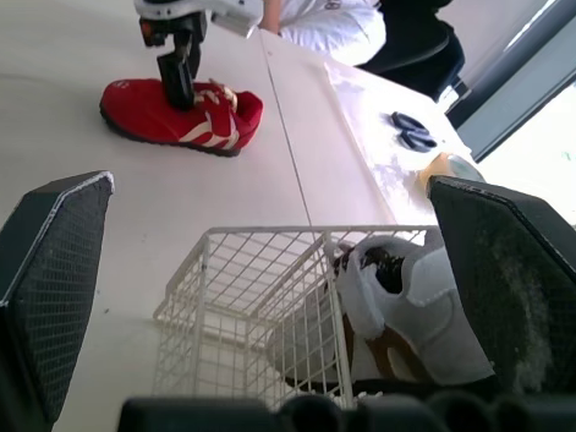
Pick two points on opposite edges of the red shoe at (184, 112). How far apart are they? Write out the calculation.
Real size ≈ 14.5 cm
Opposite edges: (102, 98), (256, 125)
Apparent size = √((256 - 102)² + (125 - 98)²) = 156 px
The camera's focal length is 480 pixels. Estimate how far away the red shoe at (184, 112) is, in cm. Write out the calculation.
Depth = focal length × real size / apparent size = 480 × 14.5 / 156 = 44.6 cm
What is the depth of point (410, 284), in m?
0.182
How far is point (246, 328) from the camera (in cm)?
33.8
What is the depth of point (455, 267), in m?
0.090
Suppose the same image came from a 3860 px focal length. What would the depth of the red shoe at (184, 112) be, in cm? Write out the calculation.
Depth = focal length × real size / apparent size = 3860 × 14.5 / 156 = 358.8 cm
